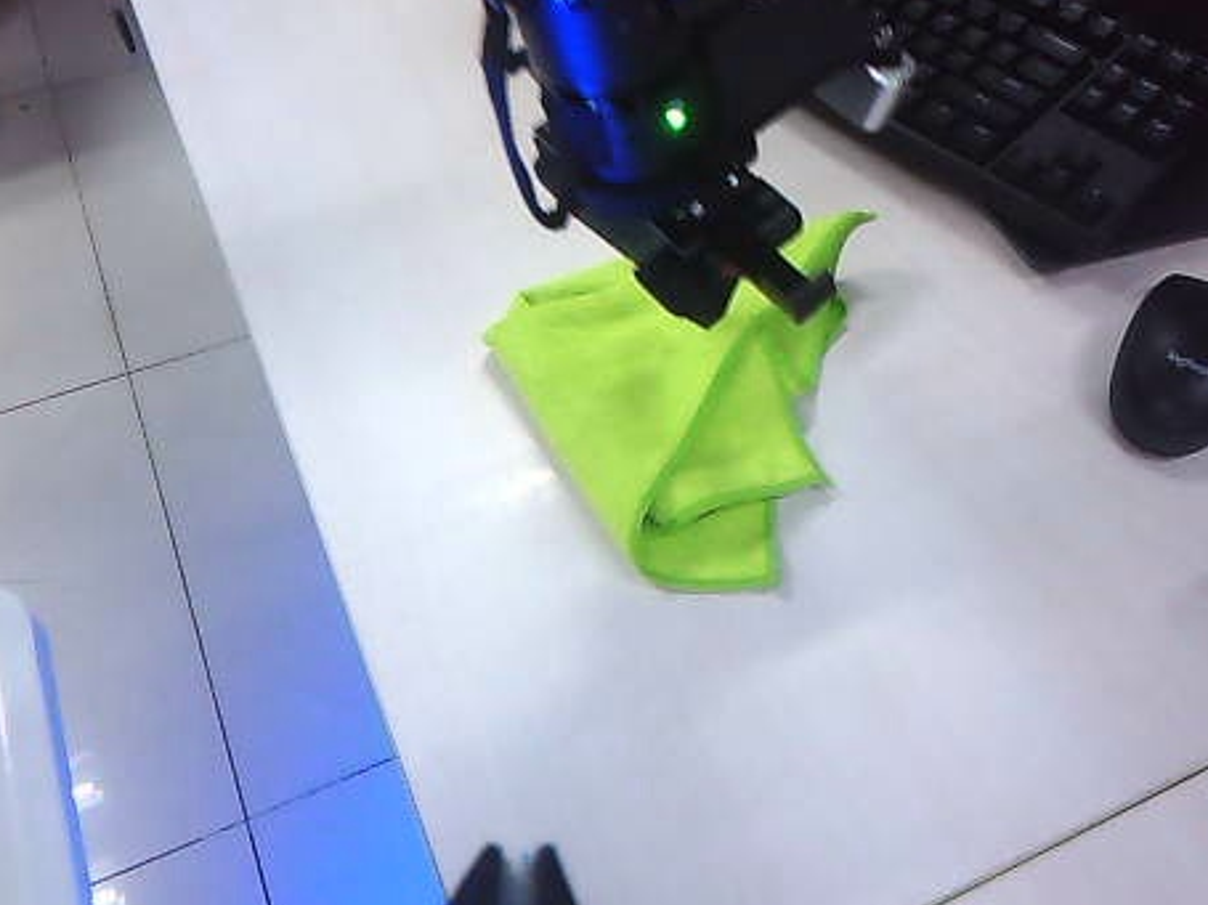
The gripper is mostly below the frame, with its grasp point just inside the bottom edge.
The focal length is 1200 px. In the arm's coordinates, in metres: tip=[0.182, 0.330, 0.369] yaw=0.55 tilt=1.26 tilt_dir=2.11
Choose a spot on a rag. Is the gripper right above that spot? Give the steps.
Rag: at (680, 423)
Going straight down, the gripper lands: below the picture
Gap right in the picture ≈ 0.033 m
Gap up in the picture ≈ 0.291 m
Picture right, in the arm's axes = (cos(yaw), sin(yaw)) = (cos(0.55), sin(0.55)) = (0.853, 0.523)
Picture up, in the arm's axes = (-sin(yaw), cos(yaw)) = (-0.523, 0.853)
Move = gap right * picture right + gap up * picture up = 0.033 * (0.853, 0.523) + 0.291 * (-0.523, 0.853) = (-0.124, 0.265) m
Goal = tip + move = (0.182, 0.330) + (-0.124, 0.265) = (0.058, 0.595) m
Distance to move = sqrt((-0.124)^2 + 0.265^2) = 0.293 m
Lined up (within 0.02 m)? 0.293 >= 0.02, so no
